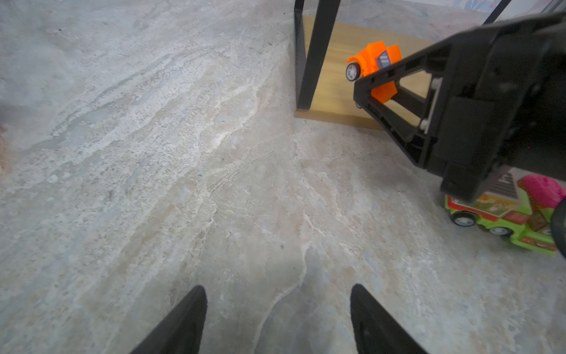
* **L/R of the orange car at (375, 60) w.r.t. gripper:** Right
* **lateral correction for the pink-green car at (505, 220):** Right: 16 centimeters
* **approach-axis distance from the fingertips to the orange car at (375, 60):** 11 centimeters
* **approach-axis distance from the fingertips to the pink-green car at (505, 220):** 5 centimeters
* **Vertical direction from the gripper axis to the orange car at (375, 60) in wrist view:** Up
